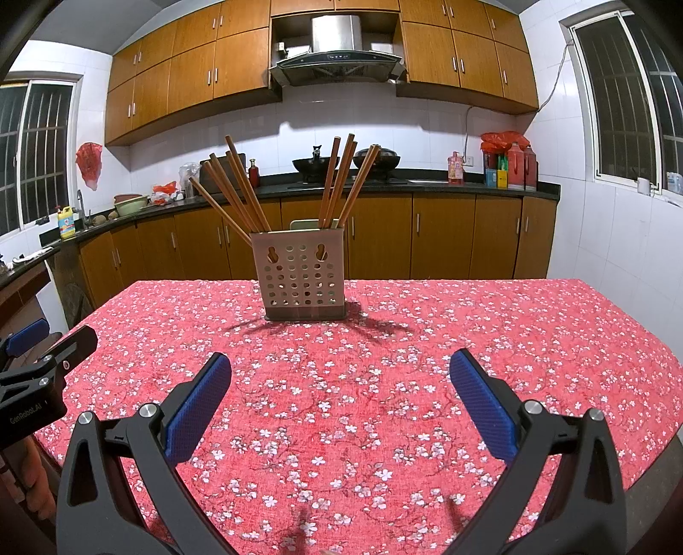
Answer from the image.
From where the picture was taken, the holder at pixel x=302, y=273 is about 0.37 metres away.
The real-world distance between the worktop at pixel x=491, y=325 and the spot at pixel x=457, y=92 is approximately 1.81 metres.
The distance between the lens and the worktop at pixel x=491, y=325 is 0.36 metres.
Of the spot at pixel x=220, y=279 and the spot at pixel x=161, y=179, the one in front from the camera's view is the spot at pixel x=220, y=279.
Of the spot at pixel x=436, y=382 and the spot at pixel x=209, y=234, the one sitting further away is the spot at pixel x=209, y=234.
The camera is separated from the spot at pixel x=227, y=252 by 1.53 metres.
